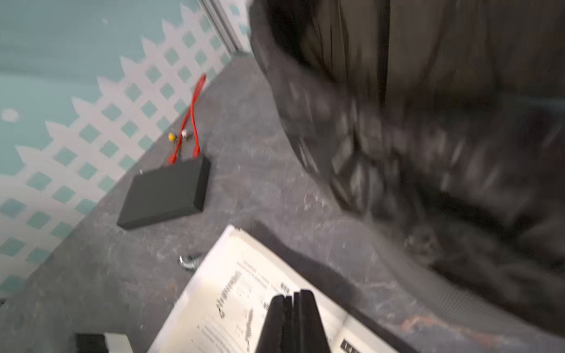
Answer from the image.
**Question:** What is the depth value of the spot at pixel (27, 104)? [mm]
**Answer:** 490

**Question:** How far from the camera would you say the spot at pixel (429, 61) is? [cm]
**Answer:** 26.6

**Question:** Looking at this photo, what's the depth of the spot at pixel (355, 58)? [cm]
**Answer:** 21.5

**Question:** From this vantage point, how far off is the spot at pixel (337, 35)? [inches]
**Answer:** 7.6

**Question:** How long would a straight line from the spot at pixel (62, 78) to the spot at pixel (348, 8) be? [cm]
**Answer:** 56.4

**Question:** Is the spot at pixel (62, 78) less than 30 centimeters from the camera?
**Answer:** Nope

